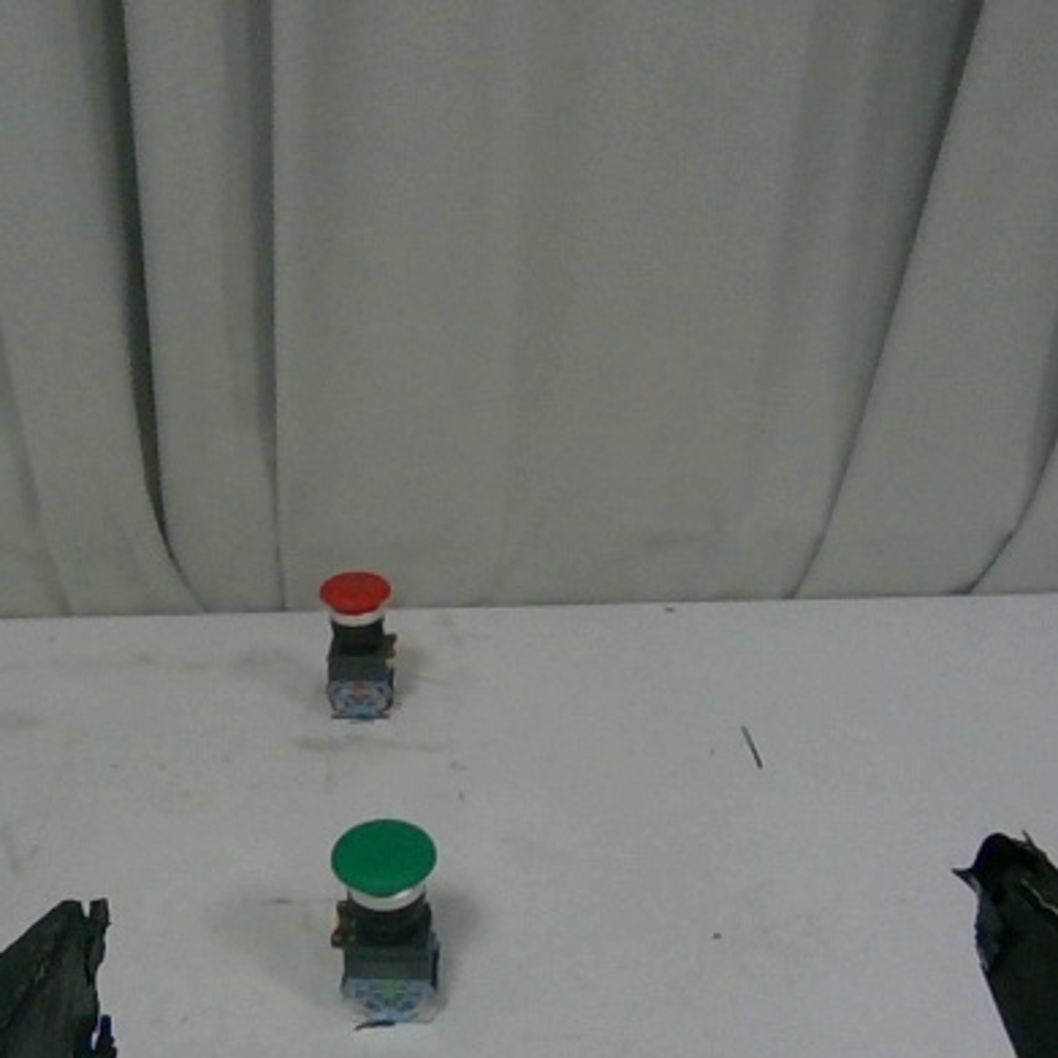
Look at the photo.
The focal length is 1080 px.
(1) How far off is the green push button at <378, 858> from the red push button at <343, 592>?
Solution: 21.3 cm
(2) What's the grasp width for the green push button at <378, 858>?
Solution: 3.7 cm
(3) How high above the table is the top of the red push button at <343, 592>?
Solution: 7.5 cm
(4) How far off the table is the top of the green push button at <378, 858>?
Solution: 7.8 cm
